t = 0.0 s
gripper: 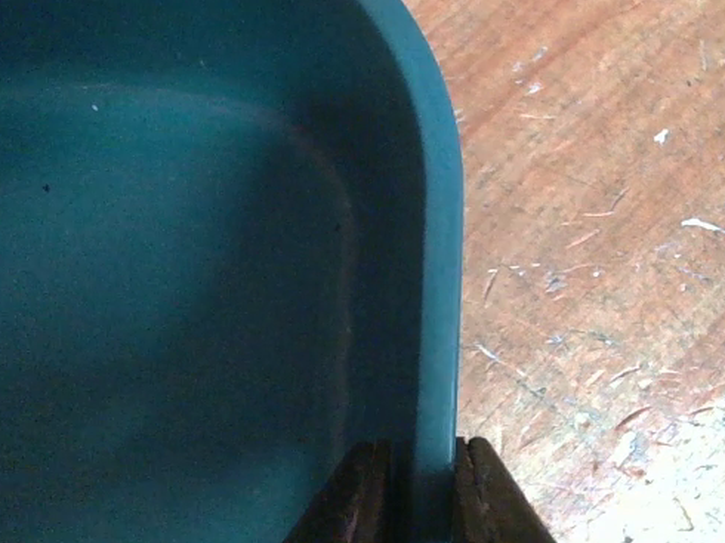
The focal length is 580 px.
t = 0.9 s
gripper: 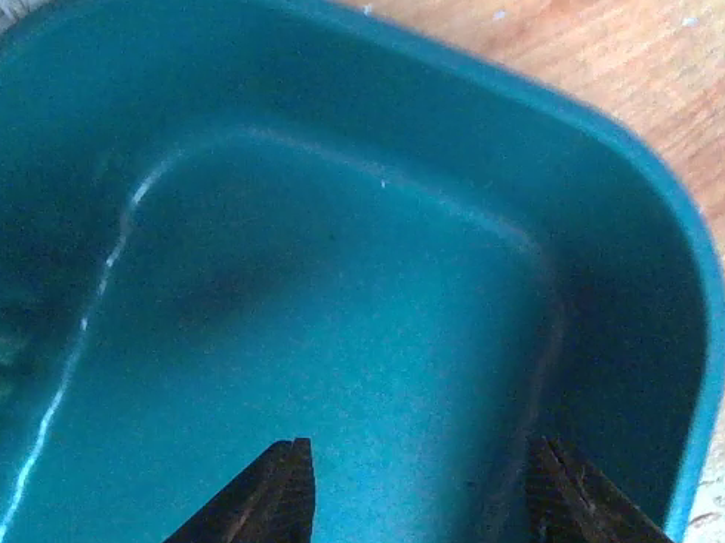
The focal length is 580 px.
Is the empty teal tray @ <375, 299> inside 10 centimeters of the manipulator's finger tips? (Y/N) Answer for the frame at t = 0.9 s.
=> Y.
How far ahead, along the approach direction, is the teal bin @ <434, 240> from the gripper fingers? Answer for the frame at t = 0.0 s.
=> Approximately 1 centimeter.
